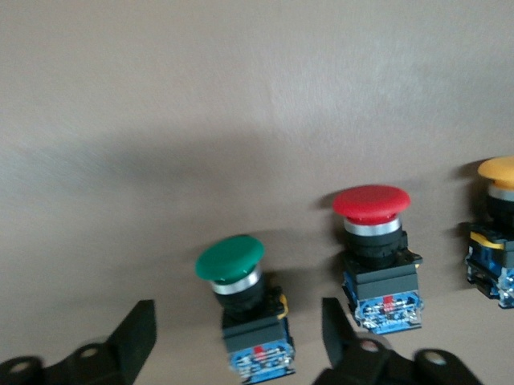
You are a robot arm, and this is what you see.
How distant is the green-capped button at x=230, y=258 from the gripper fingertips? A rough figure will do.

26 mm

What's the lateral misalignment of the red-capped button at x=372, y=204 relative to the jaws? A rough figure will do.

right 68 mm

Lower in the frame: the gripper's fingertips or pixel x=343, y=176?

the gripper's fingertips

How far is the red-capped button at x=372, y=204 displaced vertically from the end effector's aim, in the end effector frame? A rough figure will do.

up 55 mm

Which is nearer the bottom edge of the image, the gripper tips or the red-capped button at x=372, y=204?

the gripper tips

